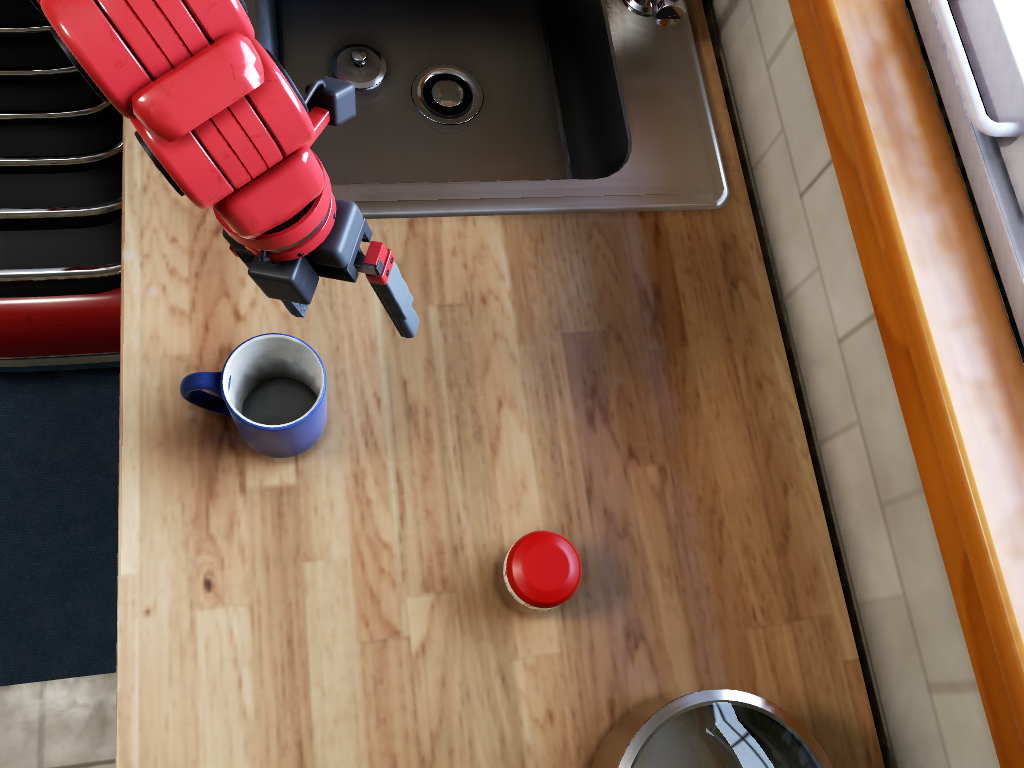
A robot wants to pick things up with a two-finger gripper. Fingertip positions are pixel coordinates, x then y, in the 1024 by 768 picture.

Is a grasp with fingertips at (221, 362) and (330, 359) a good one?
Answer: Yes

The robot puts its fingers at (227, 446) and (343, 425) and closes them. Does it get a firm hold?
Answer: No

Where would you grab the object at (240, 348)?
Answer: [[229, 429], [333, 405]]

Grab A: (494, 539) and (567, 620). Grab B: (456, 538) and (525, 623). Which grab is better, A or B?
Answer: A

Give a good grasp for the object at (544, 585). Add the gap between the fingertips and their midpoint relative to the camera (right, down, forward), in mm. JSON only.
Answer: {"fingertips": [[509, 531], [566, 615]], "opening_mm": 83, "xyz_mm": [21, 157, 746]}

